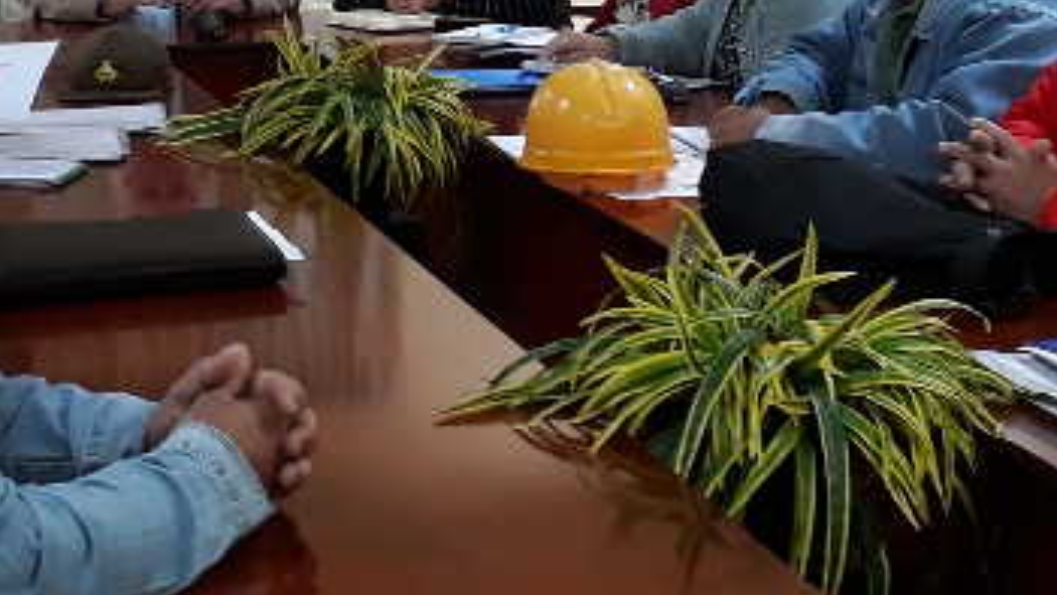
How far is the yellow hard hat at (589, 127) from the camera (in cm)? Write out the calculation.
Endpoints: (525, 120), (670, 120)
Physical span: about 18.5 cm
Span in the image = 670 - 525 = 145 px
Focal length: about 2070 px
Depth = focal length * physical span / span in the image = 2070 * 18.5 / 145 = 264.1 cm
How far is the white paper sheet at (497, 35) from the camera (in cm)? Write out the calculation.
Endpoints: (438, 34), (554, 38)
Physical span: about 22.2 cm
Span in the image = sqrt((554 - 438)^2 + (38 - 34)^2) = 116 px
Depth = focal length * physical span / span in the image = 2070 * 22.2 / 116 = 396.2 cm
